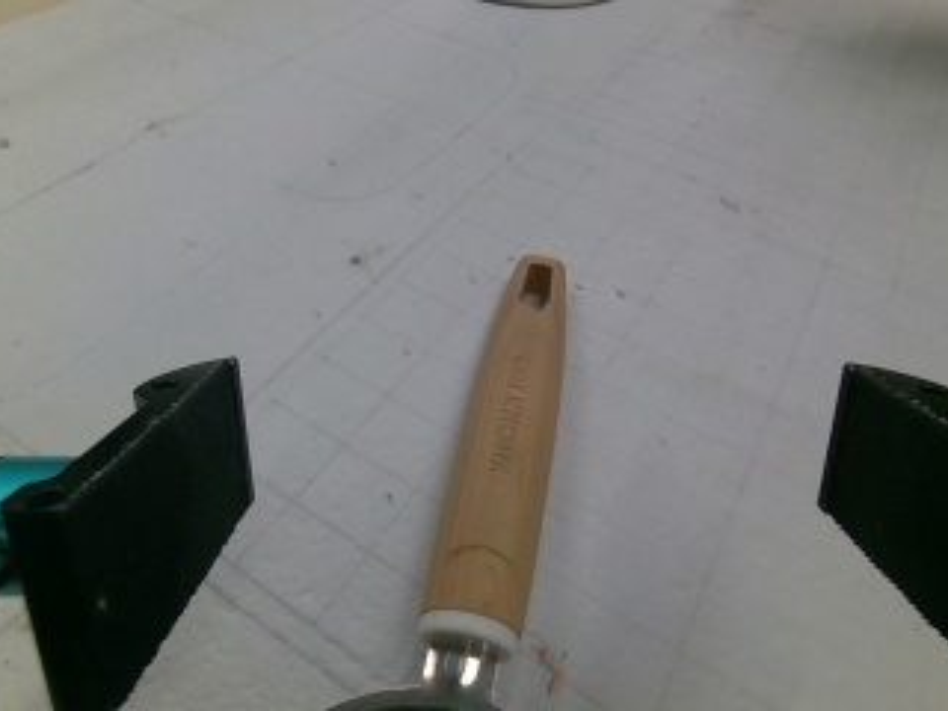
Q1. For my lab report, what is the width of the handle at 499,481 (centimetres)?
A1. 2.1

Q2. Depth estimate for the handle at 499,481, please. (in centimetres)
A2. 14.1

